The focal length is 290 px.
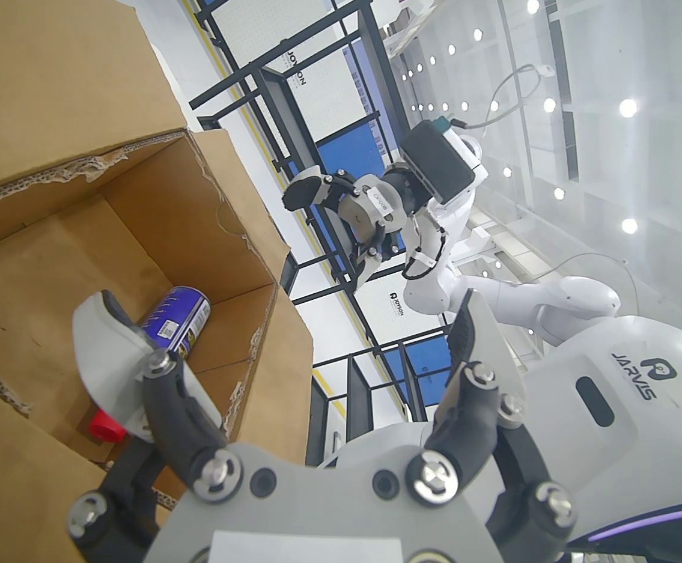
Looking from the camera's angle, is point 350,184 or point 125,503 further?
point 350,184

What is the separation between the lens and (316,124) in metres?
2.746

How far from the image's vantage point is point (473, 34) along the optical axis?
4.414 m

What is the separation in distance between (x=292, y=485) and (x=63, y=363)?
319 millimetres

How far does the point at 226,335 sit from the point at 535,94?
5576 mm

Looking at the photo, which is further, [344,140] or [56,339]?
[344,140]

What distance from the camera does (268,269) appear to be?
1.348ft

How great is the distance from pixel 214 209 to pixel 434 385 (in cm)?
313.3

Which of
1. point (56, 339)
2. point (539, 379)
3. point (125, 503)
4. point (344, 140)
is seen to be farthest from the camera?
point (344, 140)

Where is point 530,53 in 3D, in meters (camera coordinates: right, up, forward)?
(2.683, 3.211, 3.901)

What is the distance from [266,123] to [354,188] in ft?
9.400

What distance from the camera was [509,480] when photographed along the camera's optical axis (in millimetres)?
78

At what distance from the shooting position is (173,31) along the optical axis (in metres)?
1.911

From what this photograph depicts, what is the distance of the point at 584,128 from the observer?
12.867ft

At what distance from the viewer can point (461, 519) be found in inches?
2.17

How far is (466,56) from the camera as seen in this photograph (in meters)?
4.719

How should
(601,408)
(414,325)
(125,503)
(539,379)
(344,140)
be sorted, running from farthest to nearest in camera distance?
1. (414,325)
2. (344,140)
3. (539,379)
4. (601,408)
5. (125,503)

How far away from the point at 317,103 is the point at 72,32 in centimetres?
288.8

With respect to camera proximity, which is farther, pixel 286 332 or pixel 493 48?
pixel 493 48

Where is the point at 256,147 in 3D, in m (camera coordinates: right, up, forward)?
(-0.835, 1.324, 2.772)

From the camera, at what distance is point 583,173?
13.944 feet

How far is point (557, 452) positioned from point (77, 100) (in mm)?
587

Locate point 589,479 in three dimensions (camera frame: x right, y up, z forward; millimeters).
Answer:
(285, -226, 316)
